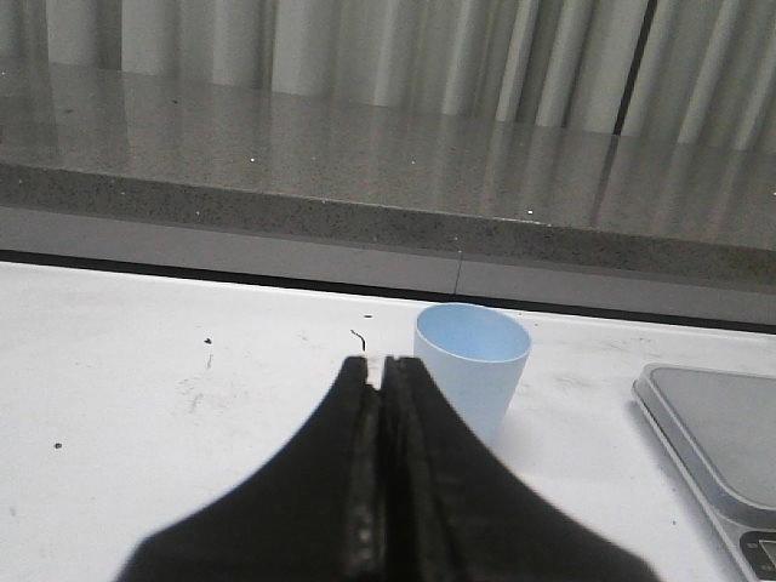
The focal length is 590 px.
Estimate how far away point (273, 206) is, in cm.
56.1
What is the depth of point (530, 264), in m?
0.59
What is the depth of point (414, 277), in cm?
60.7
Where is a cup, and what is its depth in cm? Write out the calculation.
Position in the image: (473, 365)
Edges: (414, 343), (516, 386)
Span in the image = √((516 - 414)² + (386 - 343)²) = 111 px
Actual span ≈ 6.8 cm
Depth = focal length × actual span / span in the image = 590 × 6.8 / 111 = 36.1 cm
